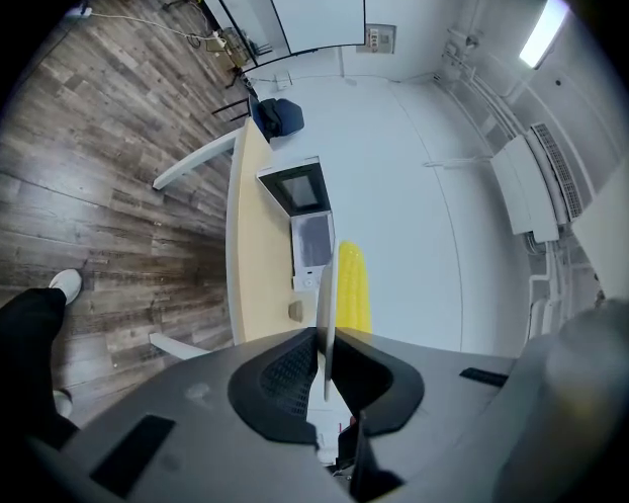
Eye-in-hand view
How much distance separates the camera from the surface at (x=184, y=216)? Reply in plain English.
Answer: Close to 82.2 cm.
What's the range from the camera to the corn near (x=354, y=285)? Reply in plain English.
Answer: Looks like 13.2 cm.
What's the camera's distance to the surface at (x=447, y=230)? Reply in plain English.
Answer: That's 109.8 cm.
Length of the straight line joining the surface at (x=431, y=239) and the corn near (x=354, y=285)? Reply in plain English.
Answer: That's roughly 139.5 cm.
Compute the depth of the surface at (x=386, y=218) in camera coordinates. Reply in plain English.
Answer: Its depth is about 121.6 cm.
distance camera the surface at (x=318, y=136)
Reply in plain English.
Answer: It's about 141.8 cm away.
how far away is the surface at (x=311, y=269) from the camera in this shot
Reply in plain English.
Answer: That's 73.9 cm.
